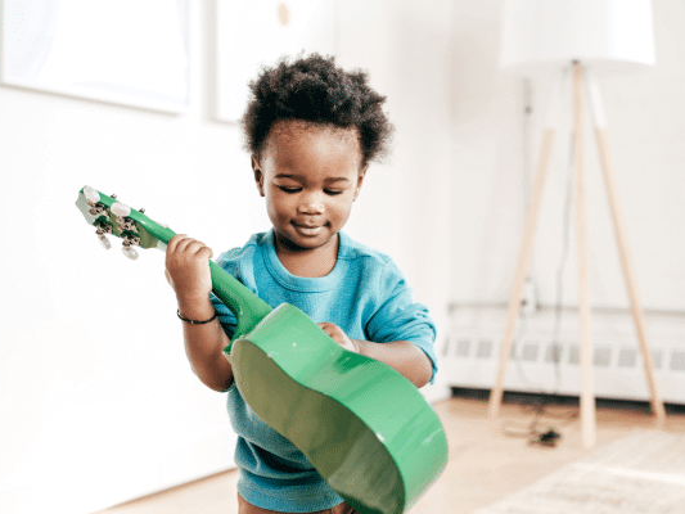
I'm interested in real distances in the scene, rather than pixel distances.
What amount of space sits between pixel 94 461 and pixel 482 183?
1.85m

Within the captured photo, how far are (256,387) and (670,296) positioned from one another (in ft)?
7.44

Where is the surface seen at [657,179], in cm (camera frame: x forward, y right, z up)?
(261, 111, 27)

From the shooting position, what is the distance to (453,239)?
2.98 meters

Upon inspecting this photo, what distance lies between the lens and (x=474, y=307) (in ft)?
9.63

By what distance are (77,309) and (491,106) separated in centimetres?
189

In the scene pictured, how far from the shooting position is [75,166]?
1.55m

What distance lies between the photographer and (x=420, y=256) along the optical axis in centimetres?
275

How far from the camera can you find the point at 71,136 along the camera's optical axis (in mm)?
1544

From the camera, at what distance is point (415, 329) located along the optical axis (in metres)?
0.87

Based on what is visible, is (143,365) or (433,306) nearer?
(143,365)

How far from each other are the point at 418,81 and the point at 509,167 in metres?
0.50

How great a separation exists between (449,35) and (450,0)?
0.45 feet

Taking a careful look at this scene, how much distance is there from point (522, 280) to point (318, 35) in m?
1.03

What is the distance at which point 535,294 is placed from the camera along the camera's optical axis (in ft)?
9.24

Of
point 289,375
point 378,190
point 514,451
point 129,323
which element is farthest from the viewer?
point 378,190

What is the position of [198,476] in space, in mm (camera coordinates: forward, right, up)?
(1820, -352, -536)

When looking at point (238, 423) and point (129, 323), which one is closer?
point (238, 423)

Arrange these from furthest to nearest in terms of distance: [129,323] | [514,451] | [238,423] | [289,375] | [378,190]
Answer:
[378,190], [514,451], [129,323], [238,423], [289,375]

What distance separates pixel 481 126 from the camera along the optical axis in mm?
2916

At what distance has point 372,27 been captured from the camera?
246 centimetres

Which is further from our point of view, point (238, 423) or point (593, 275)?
point (593, 275)

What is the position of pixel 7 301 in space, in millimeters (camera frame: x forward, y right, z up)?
(1427, -642, -85)
